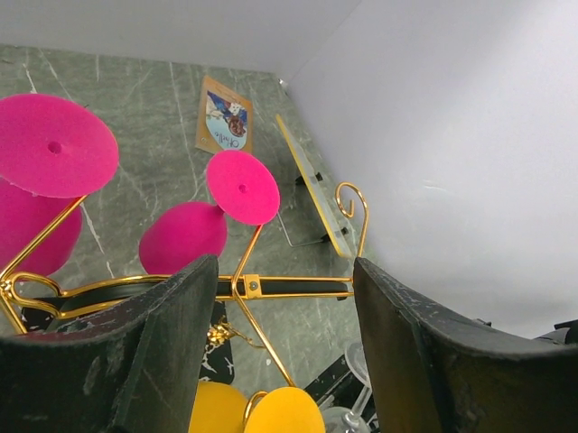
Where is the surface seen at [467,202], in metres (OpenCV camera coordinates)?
(0.391, -0.036, 0.767)

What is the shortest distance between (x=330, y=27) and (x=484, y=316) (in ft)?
2.559

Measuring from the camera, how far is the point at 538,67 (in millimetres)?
637

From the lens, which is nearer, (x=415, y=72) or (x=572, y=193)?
(x=572, y=193)

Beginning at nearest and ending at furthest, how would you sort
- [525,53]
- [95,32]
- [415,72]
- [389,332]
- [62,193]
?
1. [389,332]
2. [62,193]
3. [95,32]
4. [525,53]
5. [415,72]

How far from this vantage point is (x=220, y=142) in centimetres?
73.3

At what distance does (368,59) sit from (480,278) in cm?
57.1

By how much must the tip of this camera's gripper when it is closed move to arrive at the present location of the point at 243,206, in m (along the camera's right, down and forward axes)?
(-0.040, -0.030, 0.155)

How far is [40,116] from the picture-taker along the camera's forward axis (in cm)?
22.1

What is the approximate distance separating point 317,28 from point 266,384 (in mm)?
800

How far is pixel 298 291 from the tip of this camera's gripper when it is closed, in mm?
178

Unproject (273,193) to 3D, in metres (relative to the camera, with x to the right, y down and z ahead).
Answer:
(-0.014, -0.024, 0.332)

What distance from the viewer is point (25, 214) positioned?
0.850 ft

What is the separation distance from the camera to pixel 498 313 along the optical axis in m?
0.774

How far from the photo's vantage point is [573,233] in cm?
65.3

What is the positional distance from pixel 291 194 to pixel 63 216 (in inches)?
24.11

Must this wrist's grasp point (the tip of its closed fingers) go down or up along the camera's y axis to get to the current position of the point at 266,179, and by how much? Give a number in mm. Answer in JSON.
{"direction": "up", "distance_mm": 56}

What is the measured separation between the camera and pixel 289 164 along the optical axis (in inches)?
33.42

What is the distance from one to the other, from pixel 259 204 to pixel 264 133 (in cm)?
56.4

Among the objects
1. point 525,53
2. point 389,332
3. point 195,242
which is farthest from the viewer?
point 525,53

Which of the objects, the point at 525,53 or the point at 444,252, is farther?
the point at 444,252

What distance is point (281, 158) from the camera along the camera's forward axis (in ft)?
2.755

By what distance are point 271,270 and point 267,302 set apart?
66 millimetres

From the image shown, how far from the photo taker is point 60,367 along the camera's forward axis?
4.9 cm

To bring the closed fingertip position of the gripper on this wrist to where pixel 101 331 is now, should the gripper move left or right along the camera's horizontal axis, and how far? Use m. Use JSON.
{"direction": "left", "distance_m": 0.040}

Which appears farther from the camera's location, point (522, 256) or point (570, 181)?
point (522, 256)

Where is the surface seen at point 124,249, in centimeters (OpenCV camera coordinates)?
(-24.3, 4.5, 52.1)
